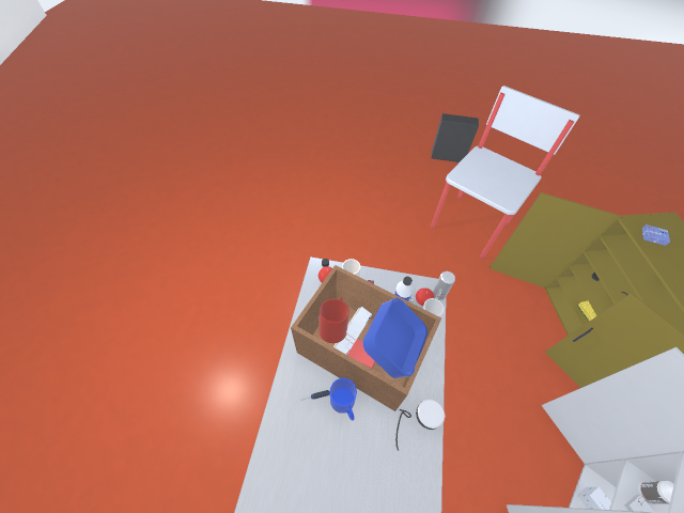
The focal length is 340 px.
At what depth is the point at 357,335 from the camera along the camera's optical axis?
3.731 ft

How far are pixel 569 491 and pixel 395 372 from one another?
4.230ft

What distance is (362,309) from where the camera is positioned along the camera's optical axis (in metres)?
1.170

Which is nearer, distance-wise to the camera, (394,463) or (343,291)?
(394,463)

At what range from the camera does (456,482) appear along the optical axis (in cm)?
155.6

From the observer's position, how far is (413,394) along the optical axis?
113.5cm

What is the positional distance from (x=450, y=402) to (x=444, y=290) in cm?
80.3

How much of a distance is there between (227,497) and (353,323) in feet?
3.464

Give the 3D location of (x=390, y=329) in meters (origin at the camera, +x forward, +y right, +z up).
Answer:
(1.035, 0.146, -0.220)

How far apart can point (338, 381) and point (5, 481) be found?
1.661m

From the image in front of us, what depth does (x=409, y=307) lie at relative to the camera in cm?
107.9

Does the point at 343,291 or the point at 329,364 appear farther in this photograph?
the point at 343,291

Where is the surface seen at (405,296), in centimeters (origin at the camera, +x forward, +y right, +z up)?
(121.5, 22.4, -14.1)

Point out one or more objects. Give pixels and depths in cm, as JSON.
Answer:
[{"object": "can", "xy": [430, 414], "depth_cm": 107.0}, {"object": "mug", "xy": [343, 397], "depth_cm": 112.2}, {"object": "bin", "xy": [395, 339], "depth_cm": 103.3}]

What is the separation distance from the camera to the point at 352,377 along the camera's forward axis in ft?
3.535

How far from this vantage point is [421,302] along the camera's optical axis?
4.213 ft

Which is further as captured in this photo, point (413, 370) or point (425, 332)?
point (425, 332)

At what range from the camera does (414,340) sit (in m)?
1.071
